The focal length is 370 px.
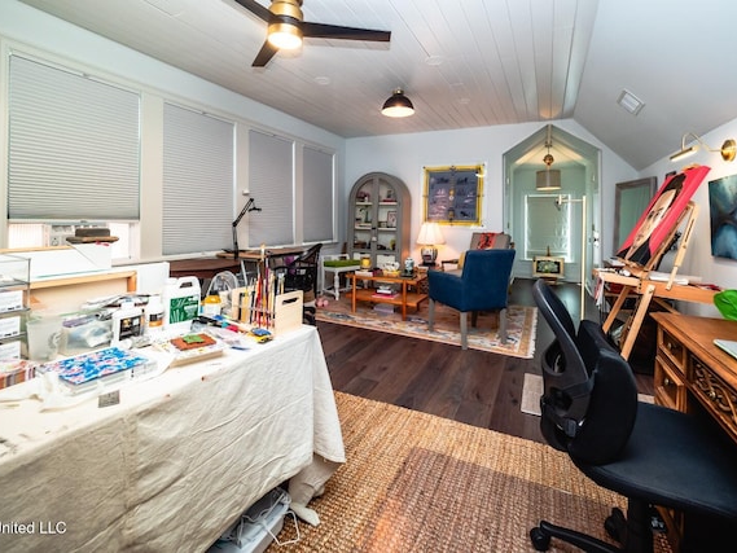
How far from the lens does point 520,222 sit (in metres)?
8.93

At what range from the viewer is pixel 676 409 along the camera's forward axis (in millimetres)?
1428

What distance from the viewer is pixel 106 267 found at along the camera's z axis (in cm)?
144

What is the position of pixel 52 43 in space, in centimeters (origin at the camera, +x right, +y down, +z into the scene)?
(-241, -178, 282)

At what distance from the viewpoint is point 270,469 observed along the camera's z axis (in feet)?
4.09

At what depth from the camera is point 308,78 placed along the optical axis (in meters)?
3.89

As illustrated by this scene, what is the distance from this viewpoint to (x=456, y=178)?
5938mm

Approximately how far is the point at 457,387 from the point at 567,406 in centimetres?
152

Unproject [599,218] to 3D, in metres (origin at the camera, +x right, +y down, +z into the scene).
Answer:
(3.22, -0.81, 5.21)

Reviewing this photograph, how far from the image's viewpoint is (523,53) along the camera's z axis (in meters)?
3.23

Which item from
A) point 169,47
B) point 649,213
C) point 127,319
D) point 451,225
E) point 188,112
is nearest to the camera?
point 127,319

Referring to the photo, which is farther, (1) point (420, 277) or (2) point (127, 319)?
(1) point (420, 277)

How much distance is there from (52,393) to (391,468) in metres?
1.41

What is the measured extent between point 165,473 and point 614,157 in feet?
19.7

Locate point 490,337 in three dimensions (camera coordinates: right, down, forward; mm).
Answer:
(1237, 619, 3788)

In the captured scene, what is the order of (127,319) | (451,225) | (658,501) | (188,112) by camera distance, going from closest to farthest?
(658,501) < (127,319) < (188,112) < (451,225)

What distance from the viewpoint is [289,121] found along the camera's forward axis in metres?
5.29

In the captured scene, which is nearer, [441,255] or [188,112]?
[188,112]

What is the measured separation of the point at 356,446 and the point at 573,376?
1.20 metres

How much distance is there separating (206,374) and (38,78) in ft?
10.5

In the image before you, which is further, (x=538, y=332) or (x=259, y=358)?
(x=538, y=332)

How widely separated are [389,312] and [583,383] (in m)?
3.56

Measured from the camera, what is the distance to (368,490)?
5.32 ft
